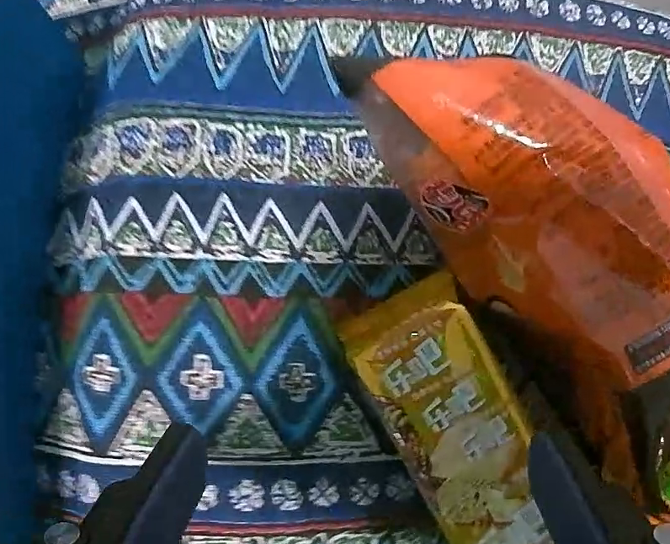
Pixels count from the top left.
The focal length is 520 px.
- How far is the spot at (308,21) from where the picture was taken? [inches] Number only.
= 8.0
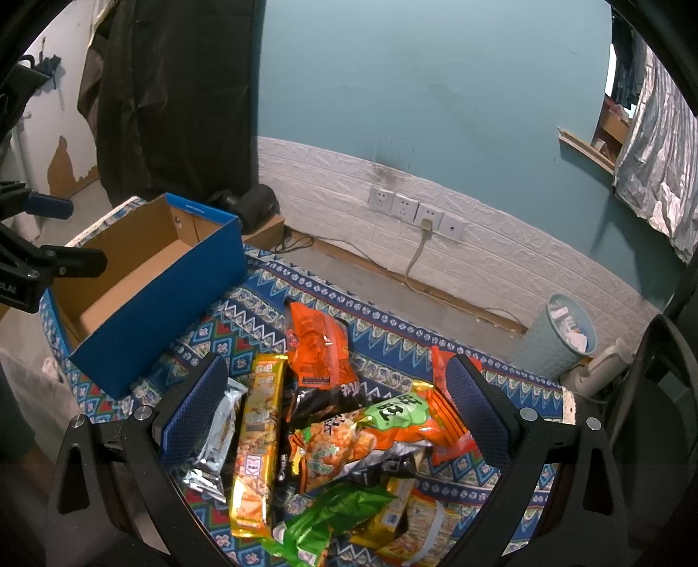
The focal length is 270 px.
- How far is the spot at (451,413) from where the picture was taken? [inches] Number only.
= 8.0
